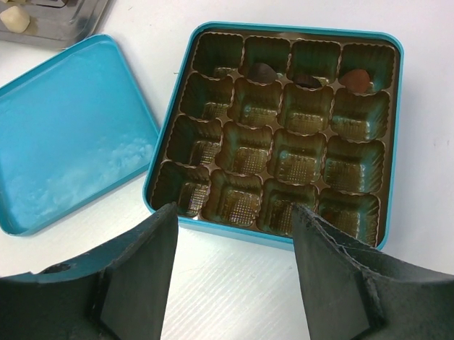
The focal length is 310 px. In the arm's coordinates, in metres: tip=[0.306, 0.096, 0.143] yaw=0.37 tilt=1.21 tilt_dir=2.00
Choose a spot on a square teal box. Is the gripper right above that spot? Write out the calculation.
Square teal box: at (395, 144)
Going straight down, the gripper lands at: (250, 232)
Offset right in the picture ≈ 0.106 m
Offset up in the picture ≈ 0.061 m
Picture right, in the arm's axes = (cos(yaw), sin(yaw)) = (cos(0.37), sin(0.37)) = (0.932, 0.362)
Picture up, in the arm's axes = (-sin(yaw), cos(yaw)) = (-0.362, 0.932)
Move = offset right × picture right + offset up × picture up = 0.106 × (0.932, 0.362) + 0.061 × (-0.362, 0.932) = (0.077, 0.095) m
New position = tip + move = (0.306, 0.096) + (0.077, 0.095) = (0.383, 0.191) m
Length of the move = √(0.077² + 0.095²) = 0.122 m
Lined up (within 0.02 m)? 0.122 ≥ 0.02, so no
